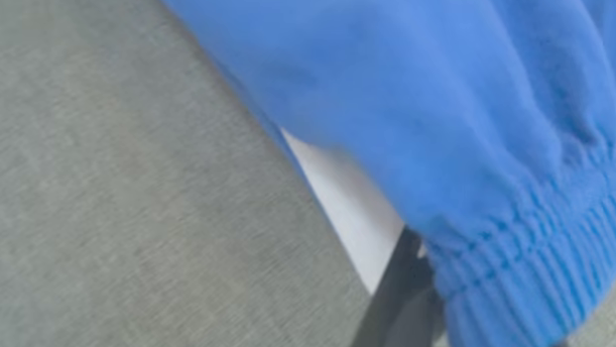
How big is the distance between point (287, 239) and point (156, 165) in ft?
0.177

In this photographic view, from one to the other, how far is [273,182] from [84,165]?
0.064 metres

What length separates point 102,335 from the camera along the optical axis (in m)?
0.166

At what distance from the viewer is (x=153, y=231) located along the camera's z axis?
17.9 centimetres

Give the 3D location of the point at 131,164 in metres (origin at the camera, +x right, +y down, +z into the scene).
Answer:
(-0.058, -0.003, 0.192)

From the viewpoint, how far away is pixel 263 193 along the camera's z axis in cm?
18.0

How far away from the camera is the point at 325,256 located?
0.167 m

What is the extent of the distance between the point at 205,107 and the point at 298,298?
0.268ft

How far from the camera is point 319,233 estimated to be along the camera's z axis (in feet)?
0.562

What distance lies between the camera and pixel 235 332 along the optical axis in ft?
0.525

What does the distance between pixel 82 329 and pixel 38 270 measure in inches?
0.98

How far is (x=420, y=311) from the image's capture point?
7.4cm

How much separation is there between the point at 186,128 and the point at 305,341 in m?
0.089

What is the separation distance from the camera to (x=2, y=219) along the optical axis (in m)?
0.189

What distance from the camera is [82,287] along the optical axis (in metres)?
0.174

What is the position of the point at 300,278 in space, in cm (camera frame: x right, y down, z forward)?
(-0.2, 3.3, 16.5)

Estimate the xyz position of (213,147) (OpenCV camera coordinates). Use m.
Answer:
(-0.032, -0.009, 0.192)
